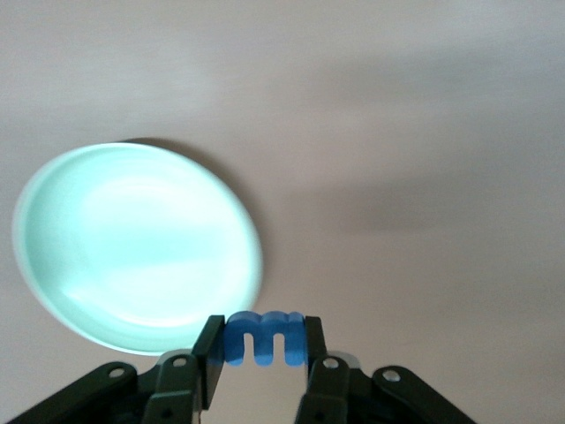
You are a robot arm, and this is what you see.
As the crow flies, the round pale mint-green plate at (132, 248) to point (359, 92) is 9.2 in.
As the crow flies, point (154, 184) to point (8, 251) is 6.3 in.
As the crow flies, point (414, 263) to point (465, 342) is 4.4 in.
As the crow flies, point (120, 364) to point (270, 85) is 8.4 in.
Measured from the camera, point (465, 342) is 13.6 in away.
In this photo, of point (270, 85) and point (8, 251), the one closer to the camera is point (270, 85).
